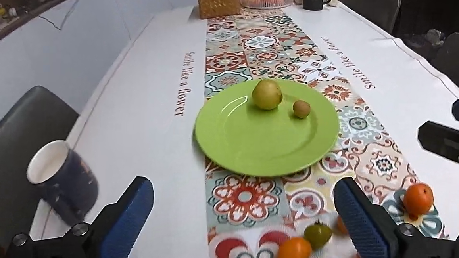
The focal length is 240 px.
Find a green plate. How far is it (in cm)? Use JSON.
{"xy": [251, 141], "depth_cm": 35.1}
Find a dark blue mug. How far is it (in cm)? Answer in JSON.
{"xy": [66, 182], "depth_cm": 23.4}
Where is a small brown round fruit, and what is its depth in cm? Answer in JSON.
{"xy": [300, 107], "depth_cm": 36.9}
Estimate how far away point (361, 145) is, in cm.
32.7
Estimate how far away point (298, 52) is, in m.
0.574
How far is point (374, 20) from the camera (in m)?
0.752
